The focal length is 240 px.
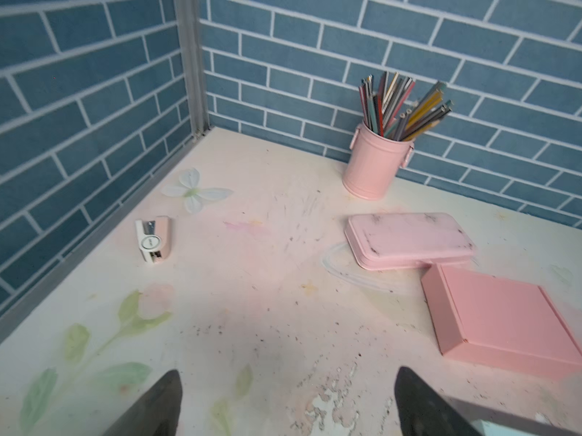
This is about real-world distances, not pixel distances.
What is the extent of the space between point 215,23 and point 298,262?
47.5cm

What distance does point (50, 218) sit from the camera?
32.3 cm

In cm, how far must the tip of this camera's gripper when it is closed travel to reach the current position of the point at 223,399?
18.9

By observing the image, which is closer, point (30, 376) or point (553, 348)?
point (30, 376)

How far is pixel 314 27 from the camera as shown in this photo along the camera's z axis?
0.477 meters

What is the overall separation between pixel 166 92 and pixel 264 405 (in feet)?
1.774

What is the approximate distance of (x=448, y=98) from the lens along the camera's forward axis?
1.608ft

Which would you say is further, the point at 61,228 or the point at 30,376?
the point at 61,228

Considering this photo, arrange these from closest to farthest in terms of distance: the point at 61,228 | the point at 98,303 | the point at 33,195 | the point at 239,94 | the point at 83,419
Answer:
the point at 83,419, the point at 98,303, the point at 33,195, the point at 61,228, the point at 239,94

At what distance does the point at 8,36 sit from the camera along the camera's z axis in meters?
0.253

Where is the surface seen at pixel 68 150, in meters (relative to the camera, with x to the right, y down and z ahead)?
(-0.300, -0.084, 0.332)

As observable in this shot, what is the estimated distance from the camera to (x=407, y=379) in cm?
8.0

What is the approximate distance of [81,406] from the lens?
8.19 inches

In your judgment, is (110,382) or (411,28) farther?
(411,28)

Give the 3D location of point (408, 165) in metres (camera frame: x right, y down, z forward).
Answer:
(0.274, -0.110, 0.589)

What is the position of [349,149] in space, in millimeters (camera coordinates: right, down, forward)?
(137, -148, 597)

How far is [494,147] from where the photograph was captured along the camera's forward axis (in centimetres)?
52.1

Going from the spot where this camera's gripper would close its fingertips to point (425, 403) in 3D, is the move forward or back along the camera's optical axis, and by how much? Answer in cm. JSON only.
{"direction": "back", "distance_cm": 2.0}

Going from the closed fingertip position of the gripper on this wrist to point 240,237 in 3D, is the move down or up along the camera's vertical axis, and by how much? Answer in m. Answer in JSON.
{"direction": "up", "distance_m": 0.028}

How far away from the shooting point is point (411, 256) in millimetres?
363

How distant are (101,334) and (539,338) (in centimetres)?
50.1

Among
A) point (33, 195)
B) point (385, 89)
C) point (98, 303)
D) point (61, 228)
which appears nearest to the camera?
point (98, 303)

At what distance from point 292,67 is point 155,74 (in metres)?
0.261

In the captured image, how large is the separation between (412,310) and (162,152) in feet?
1.787

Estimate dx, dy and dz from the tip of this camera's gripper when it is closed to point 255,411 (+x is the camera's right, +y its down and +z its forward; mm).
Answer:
(-32, 120, 137)

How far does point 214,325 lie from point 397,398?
0.239m

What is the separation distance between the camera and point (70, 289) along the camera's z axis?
11.04 inches
